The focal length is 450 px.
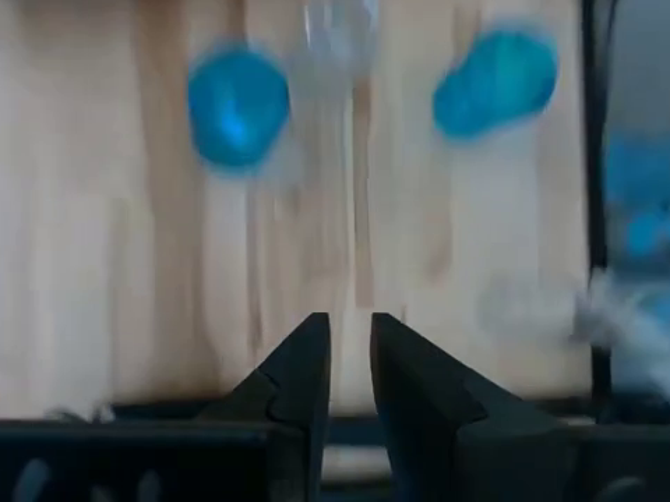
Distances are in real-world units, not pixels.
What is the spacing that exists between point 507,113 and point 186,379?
306mm

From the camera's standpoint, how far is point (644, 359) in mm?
385

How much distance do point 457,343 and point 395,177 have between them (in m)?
0.153

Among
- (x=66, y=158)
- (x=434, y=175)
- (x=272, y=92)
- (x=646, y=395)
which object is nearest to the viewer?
(x=272, y=92)

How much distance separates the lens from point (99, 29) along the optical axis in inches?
12.96

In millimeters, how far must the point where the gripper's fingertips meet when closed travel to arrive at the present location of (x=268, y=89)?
204

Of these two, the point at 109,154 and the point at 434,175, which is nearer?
the point at 109,154

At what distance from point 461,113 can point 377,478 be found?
0.972ft

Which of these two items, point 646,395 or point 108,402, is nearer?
point 108,402

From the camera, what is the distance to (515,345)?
0.410 meters

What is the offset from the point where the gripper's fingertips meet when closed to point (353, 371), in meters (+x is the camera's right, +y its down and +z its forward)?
(0.010, 0.078, 0.260)

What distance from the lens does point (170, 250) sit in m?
0.336

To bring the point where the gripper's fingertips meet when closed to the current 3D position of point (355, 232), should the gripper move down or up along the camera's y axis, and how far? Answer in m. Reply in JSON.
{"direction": "up", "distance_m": 0.036}

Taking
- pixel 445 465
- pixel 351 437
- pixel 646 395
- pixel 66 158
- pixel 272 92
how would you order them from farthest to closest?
1. pixel 646 395
2. pixel 351 437
3. pixel 66 158
4. pixel 272 92
5. pixel 445 465

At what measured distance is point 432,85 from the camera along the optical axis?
399 millimetres

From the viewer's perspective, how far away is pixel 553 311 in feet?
1.384

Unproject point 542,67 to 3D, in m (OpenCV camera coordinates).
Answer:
(0.143, -0.127, 0.317)

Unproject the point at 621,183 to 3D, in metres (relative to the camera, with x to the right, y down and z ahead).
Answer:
(0.274, -0.065, 0.443)

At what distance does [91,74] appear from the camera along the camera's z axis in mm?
326

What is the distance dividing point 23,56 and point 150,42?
0.089 m

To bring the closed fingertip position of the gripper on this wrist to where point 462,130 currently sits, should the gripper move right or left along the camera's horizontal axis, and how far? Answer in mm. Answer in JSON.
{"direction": "right", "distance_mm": 99}

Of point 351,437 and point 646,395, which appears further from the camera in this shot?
point 646,395

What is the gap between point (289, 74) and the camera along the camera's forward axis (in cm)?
36.6

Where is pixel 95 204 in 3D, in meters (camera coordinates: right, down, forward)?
(-0.176, -0.034, 0.323)

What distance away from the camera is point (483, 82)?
32.6cm

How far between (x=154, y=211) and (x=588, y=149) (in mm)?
397

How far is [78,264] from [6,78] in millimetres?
142
